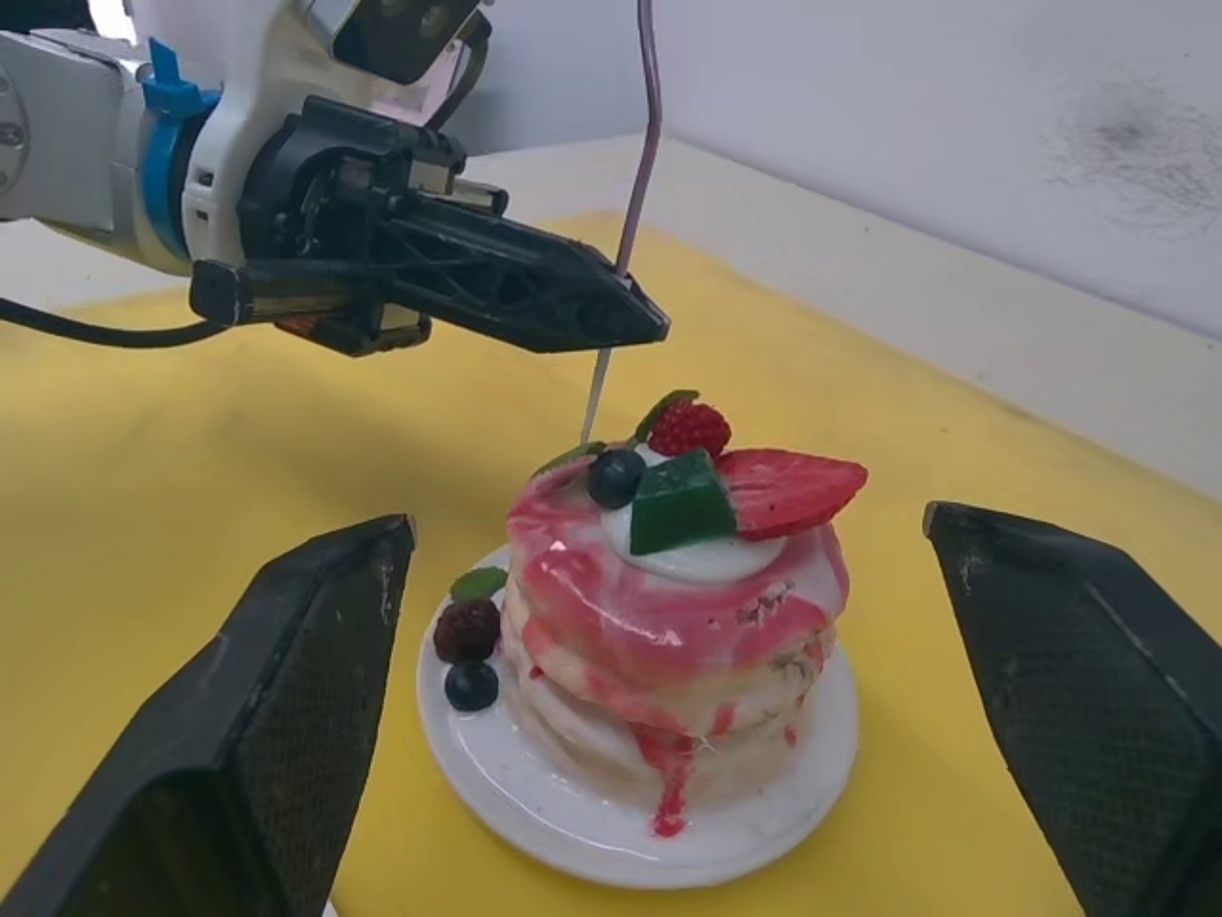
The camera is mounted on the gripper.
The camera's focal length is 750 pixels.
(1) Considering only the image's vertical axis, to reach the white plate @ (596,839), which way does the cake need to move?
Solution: Down
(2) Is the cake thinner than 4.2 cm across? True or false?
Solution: False
